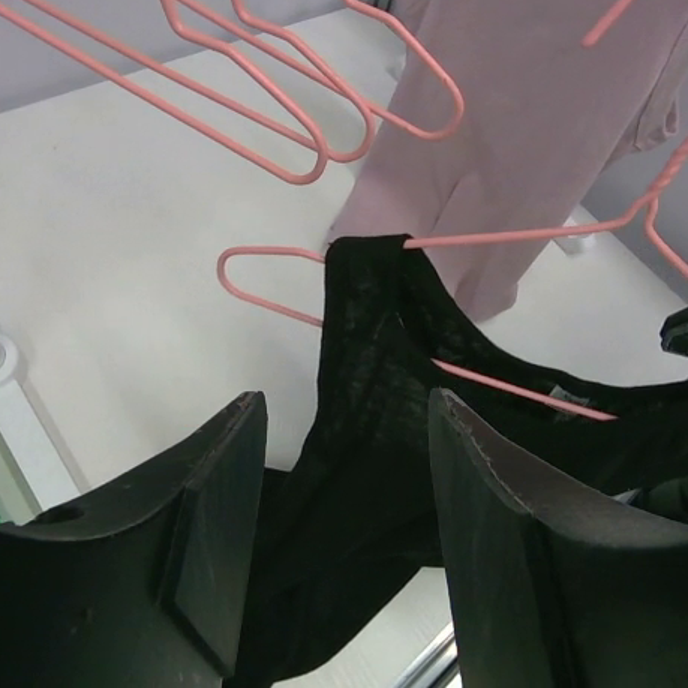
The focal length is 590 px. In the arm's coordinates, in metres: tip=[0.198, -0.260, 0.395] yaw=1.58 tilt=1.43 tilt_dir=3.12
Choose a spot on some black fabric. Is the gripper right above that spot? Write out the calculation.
Black fabric: at (352, 511)
Where the gripper would land: (250, 600)
Gap right in the image: about 0.054 m
Gap up in the image: about 0.039 m
Image right, in the arm's axes = (cos(yaw), sin(yaw)) = (cos(1.58), sin(1.58)) = (-0.009, 1.000)
Image up, in the arm's axes = (-sin(yaw), cos(yaw)) = (-1.000, -0.009)
Move = gap right * image right + gap up * image up = 0.054 * (-0.009, 1.000) + 0.039 * (-1.000, -0.009) = (-0.039, 0.054) m
Target = tip + move = (0.198, -0.260) + (-0.039, 0.054) = (0.159, -0.206) m
Length of the move = sqrt((-0.039)^2 + 0.054^2) = 0.067 m
Lined up (within 0.02 m)? 0.067 >= 0.02, so no
